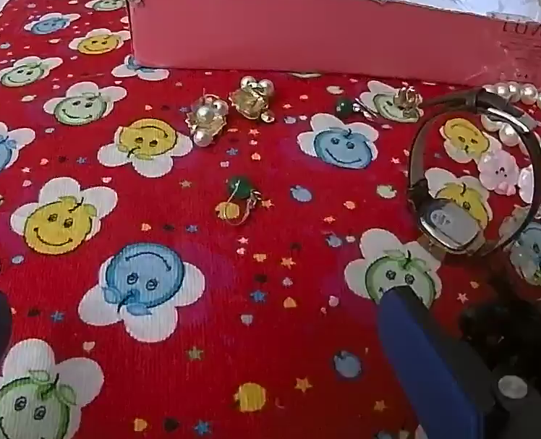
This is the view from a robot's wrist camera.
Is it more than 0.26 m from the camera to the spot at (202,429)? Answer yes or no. no
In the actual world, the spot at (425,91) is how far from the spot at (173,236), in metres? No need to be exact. 0.17 m
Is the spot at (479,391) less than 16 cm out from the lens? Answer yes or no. yes
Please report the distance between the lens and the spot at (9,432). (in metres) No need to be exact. 0.10 m
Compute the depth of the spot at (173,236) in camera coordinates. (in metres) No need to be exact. 0.15 m
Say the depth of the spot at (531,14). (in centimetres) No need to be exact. 27 cm
